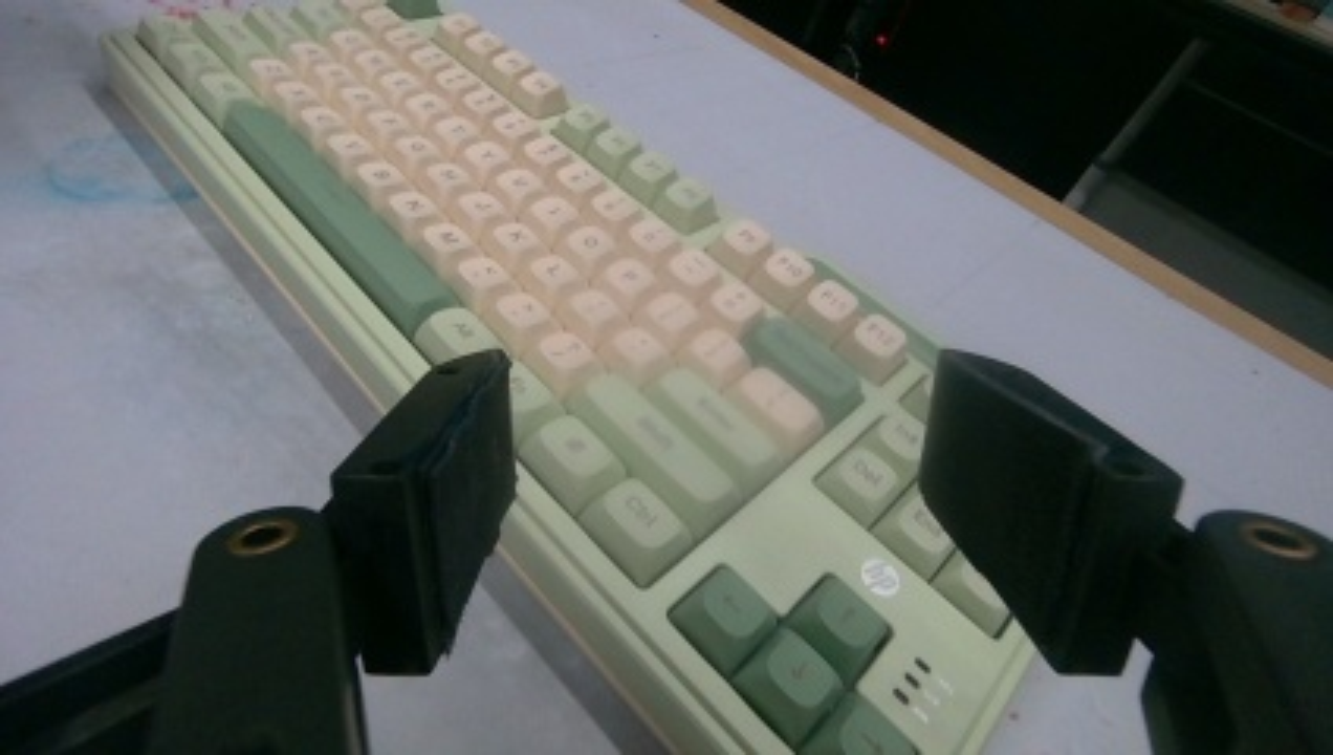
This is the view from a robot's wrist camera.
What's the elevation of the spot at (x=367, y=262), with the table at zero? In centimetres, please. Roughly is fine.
About 3 cm.

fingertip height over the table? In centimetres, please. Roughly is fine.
About 8 cm.

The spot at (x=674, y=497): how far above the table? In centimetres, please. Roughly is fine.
About 3 cm.

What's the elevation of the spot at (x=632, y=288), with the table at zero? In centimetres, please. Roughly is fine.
About 3 cm.

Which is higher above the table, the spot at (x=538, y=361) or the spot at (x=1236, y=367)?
The spot at (x=538, y=361).

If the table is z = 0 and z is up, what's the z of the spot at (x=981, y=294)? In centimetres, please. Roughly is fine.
About 0 cm.

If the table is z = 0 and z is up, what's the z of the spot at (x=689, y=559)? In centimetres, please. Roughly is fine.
About 2 cm.

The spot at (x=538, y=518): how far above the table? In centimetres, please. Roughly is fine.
About 2 cm.

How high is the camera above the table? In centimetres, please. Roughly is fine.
About 16 cm.

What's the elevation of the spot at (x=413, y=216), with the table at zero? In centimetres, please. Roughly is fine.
About 3 cm.

